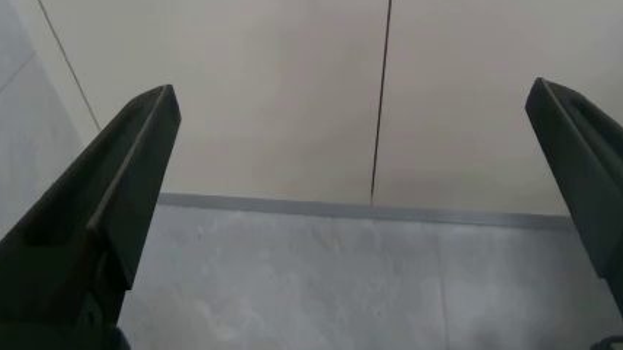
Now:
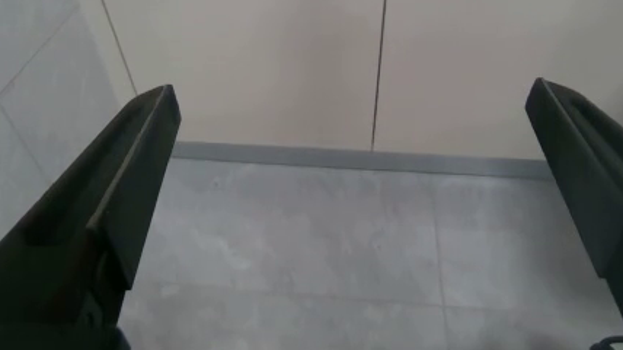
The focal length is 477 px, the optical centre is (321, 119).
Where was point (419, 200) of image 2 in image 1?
[424, 255]
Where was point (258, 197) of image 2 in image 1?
[246, 251]
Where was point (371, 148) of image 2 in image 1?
[371, 201]
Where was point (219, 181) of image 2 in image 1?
[203, 232]
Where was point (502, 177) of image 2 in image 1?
[516, 227]
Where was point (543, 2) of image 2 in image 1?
[571, 53]
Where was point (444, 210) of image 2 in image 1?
[452, 267]
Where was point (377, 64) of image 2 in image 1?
[377, 117]
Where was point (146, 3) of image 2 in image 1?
[110, 52]
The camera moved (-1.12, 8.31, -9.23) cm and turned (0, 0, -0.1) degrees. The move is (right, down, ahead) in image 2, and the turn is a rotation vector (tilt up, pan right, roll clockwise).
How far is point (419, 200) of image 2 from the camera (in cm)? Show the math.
Match in image 1: (424, 255)
Lens distortion: small
Corrected for the turn = (424, 255) rotated by (0, 0, 0.1) degrees = (424, 255)
Shift in y = 255 − 200 = 55 px
Pixels from centre = 255 − 119 = 136 px
Depth = (focal length × move down − pixels from centre × move ahead) ÷ shift = (477 × 8.31 − 136 × (-9.23)) ÷ 55 = (3963.87 − (-1255.28)) ÷ 55 = 5219.15 ÷ 55 = 94.9 cm
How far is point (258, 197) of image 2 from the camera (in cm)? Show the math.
Match in image 1: (246, 251)
Lens distortion: small
Corrected for the turn = (246, 251) rotated by (0, 0, 0.1) degrees = (246, 251)
Shift in y = 251 − 197 = 54 px
Pixels from centre = 251 − 119 = 132 px
Depth = (focal length × move down − pixels from centre × move ahead) ÷ shift = (477 × 8.31 − 132 × (-9.23)) ÷ 54 = (3963.87 − (-1218.36)) ÷ 54 = 5182.23 ÷ 54 = 96.0 cm
